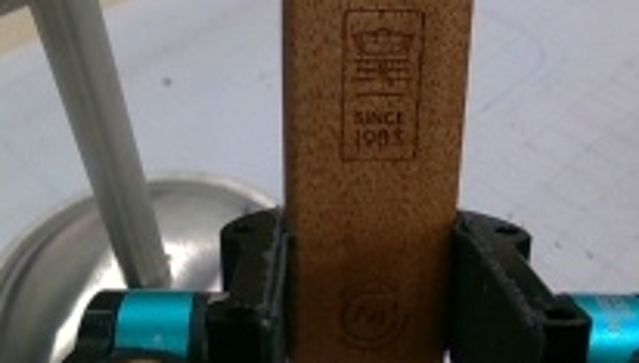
1. How much extra distance from the camera does the spot at pixel column 35, row 290 have compared with the spot at pixel column 482, row 283?
The spot at pixel column 35, row 290 is 177 millimeters farther back.
2. The spot at pixel column 572, row 110 to the spot at pixel column 35, row 290, how far?
They're about 281 millimeters apart.
3. How far back from the lens is the spot at pixel column 637, row 321?
Close to 79 millimeters.
4. how far away is the spot at pixel column 606, row 116 from the camera in this shot
I'd estimate 363 millimeters.
